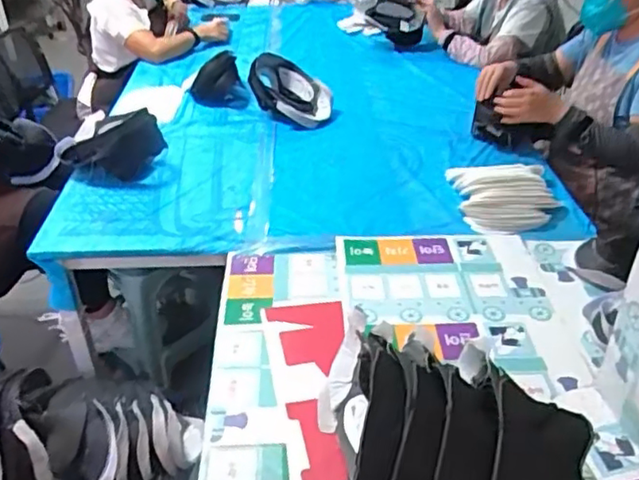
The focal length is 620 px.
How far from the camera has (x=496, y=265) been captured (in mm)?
1242

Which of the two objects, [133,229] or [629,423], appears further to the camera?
[133,229]

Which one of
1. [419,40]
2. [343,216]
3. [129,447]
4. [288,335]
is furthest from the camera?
[419,40]

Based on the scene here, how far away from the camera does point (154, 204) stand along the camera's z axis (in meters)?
1.472

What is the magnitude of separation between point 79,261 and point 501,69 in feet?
3.983

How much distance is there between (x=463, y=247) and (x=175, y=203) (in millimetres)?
693

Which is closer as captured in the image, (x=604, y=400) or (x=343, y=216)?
(x=604, y=400)

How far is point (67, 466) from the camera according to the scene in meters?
1.176

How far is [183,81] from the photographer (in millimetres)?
2035

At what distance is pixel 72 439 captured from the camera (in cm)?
119.3

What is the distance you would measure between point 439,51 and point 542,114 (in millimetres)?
840

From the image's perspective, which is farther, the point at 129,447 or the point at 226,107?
the point at 226,107

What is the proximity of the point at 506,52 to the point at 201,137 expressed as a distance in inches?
43.89

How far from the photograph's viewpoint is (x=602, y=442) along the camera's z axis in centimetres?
88.4

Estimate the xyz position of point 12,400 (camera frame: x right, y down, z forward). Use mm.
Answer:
(-600, 315, 1221)

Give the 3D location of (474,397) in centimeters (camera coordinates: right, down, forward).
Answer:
(20.4, 20.9, 82.6)

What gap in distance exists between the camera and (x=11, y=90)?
8.369 feet

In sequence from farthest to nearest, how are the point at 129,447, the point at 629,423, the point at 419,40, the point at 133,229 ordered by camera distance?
the point at 419,40
the point at 133,229
the point at 129,447
the point at 629,423

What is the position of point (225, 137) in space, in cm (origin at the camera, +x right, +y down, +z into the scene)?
(-26.7, -29.0, 177.2)

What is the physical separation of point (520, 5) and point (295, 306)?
5.334 feet

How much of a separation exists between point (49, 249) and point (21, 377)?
0.272 meters

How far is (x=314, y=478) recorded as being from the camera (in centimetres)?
85.1

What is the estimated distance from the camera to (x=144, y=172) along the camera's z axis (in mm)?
1534
